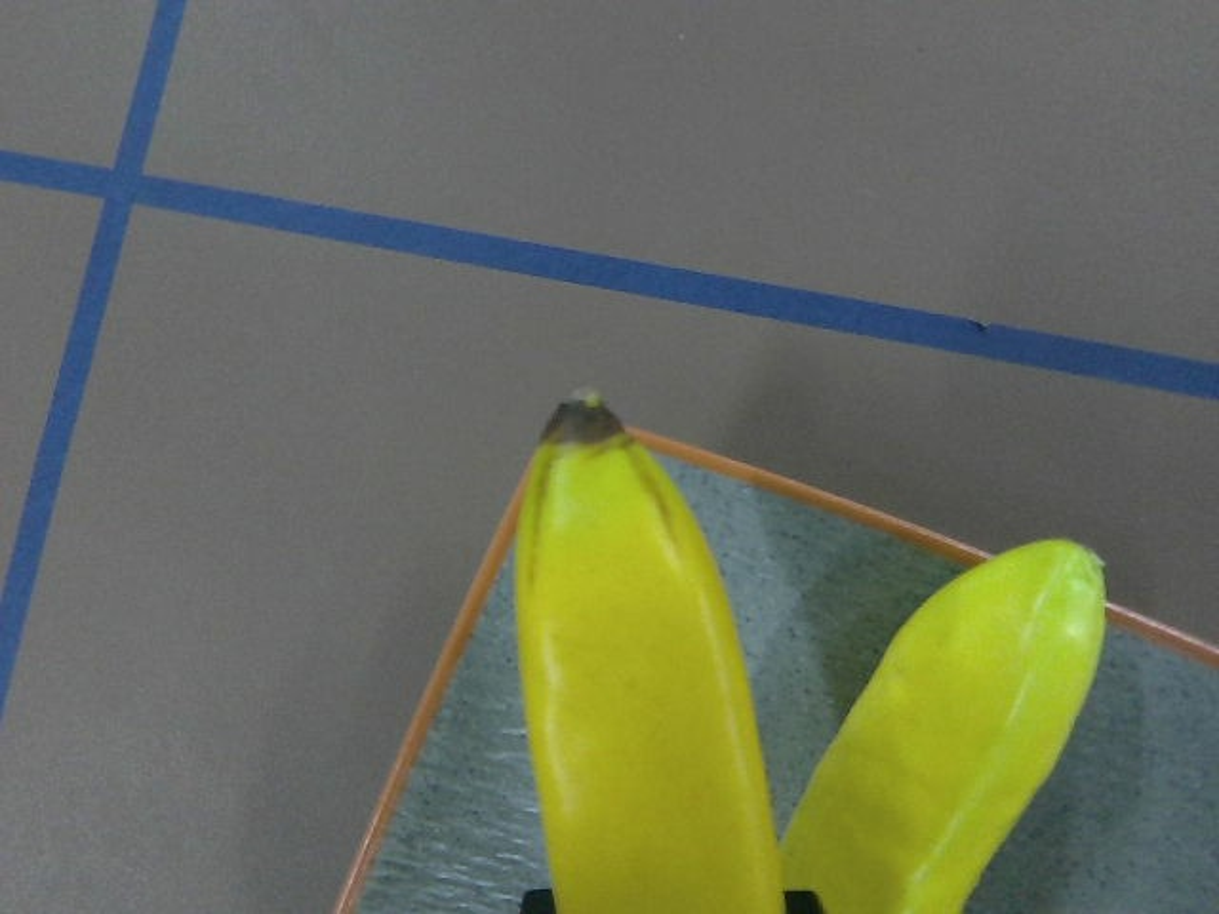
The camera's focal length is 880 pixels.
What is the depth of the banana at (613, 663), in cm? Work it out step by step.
True size ≈ 3.5 cm
Endpoints: (522, 678), (737, 644)
Size in pixels = √((737 - 522)² + (678 - 644)²) = 218 px
Distance from the camera = focal length × true size / size in pixels = 880 × 3.5 / 218 = 14.1 cm
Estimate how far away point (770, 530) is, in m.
0.200
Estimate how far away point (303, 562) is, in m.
0.274
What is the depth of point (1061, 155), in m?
0.254
